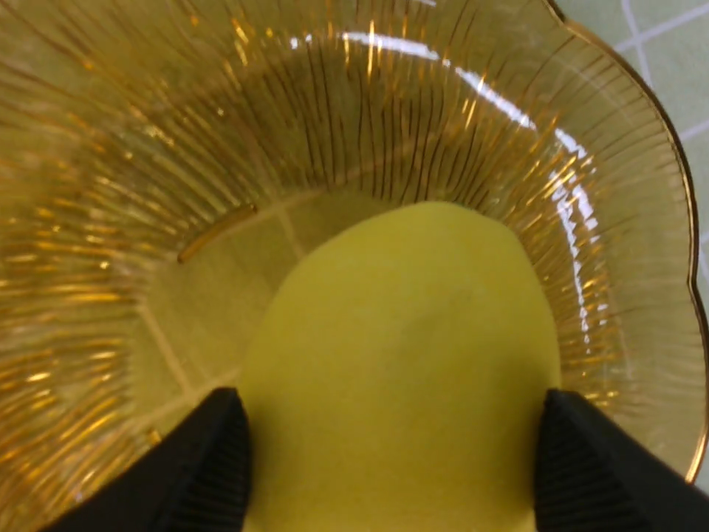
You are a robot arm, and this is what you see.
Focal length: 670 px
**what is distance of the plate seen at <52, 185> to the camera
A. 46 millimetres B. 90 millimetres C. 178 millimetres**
C

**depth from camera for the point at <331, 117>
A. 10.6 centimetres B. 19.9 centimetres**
B

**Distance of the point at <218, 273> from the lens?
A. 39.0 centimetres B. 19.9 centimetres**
B

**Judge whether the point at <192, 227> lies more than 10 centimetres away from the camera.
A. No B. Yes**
B

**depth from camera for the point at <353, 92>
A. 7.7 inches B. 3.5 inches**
A

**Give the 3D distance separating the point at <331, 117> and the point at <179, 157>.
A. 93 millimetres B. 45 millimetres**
B

